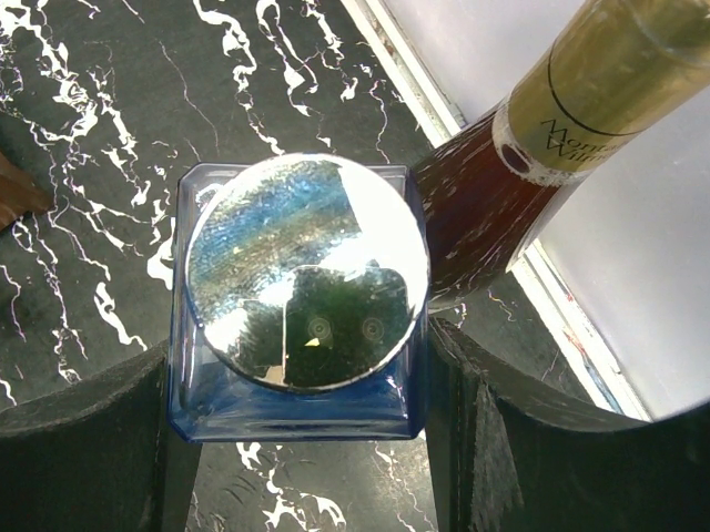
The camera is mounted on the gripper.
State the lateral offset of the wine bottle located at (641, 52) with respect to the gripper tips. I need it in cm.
right by 5.8cm
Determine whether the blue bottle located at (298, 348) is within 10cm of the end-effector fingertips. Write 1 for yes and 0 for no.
1
